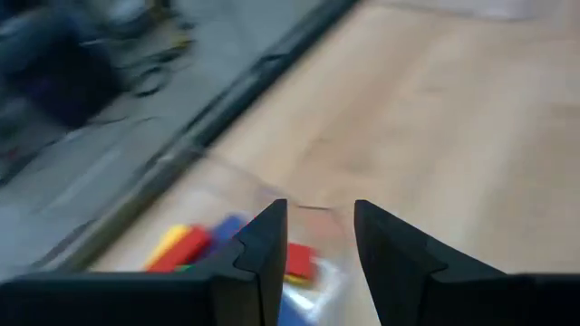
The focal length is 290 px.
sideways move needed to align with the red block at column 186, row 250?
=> 4.3 in to the left
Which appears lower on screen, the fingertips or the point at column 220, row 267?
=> the point at column 220, row 267
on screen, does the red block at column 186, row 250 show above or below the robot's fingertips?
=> below
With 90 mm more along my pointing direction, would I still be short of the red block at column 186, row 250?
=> yes
